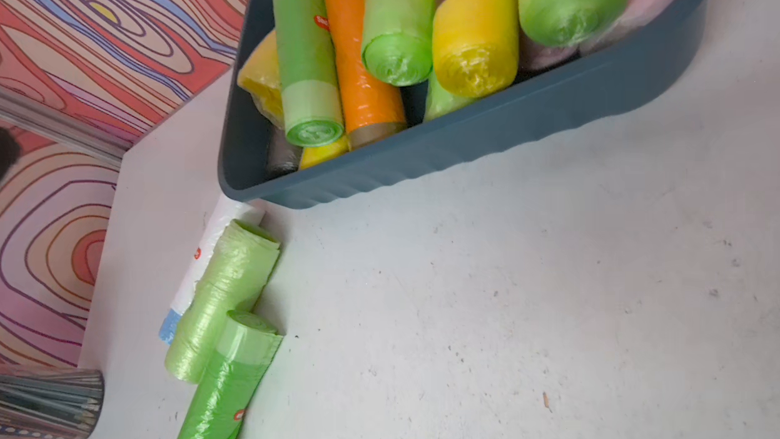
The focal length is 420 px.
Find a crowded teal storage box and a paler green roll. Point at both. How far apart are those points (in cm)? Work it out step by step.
Crowded teal storage box: pixel (614, 80), depth ≈ 19.4 cm
Paler green roll: pixel (314, 127), depth ≈ 30.1 cm
Difference in the image plane ≈ 16.1 cm
Depth difference = 30.1 - 19.4 = 10.7 cm
Straight-line distance = √(difference in the image plane² + depth difference²) = √(16.1² + 10.7²) = 19.3 cm
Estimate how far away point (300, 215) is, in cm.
39.8
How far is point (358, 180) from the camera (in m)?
0.300
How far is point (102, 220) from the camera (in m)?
0.740
